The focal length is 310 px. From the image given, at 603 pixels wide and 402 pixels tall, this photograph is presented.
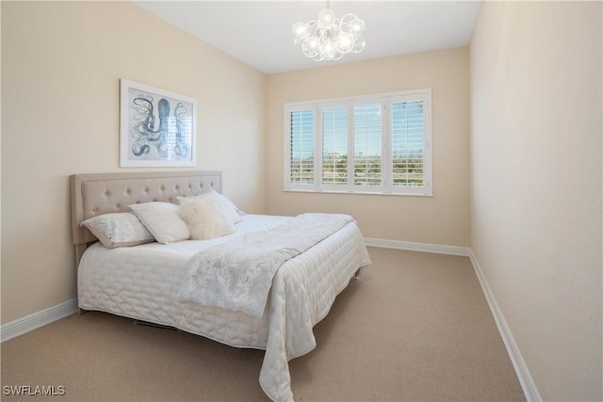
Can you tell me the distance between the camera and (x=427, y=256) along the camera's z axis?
4.06m

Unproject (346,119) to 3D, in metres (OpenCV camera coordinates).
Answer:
(0.68, -1.24, 4.69)

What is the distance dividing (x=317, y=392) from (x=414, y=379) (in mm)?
539

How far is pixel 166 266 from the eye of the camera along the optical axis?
2047 millimetres

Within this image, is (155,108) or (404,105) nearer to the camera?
(155,108)

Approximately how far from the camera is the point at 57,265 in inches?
95.7

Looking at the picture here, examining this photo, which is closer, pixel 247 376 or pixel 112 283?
pixel 247 376

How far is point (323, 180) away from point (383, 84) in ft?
5.38

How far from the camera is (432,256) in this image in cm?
406

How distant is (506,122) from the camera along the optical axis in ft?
6.71

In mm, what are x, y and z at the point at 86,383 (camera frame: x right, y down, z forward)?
(-1159, 984, 1674)

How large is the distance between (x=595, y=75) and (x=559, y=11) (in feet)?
1.43

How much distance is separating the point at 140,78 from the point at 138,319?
223cm

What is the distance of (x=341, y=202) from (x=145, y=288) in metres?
3.20

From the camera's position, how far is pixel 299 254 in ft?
6.56

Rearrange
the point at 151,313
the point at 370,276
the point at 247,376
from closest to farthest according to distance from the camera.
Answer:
the point at 247,376 < the point at 151,313 < the point at 370,276

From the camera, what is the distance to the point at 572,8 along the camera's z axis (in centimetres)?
109

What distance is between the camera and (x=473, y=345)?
2.00 meters

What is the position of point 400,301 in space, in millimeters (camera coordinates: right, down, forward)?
(863, 875, 2697)

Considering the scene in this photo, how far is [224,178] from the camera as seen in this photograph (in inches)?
169

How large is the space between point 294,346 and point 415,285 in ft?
5.93

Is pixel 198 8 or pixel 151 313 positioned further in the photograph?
pixel 198 8

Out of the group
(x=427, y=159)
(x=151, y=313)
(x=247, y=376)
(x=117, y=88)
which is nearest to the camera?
(x=247, y=376)
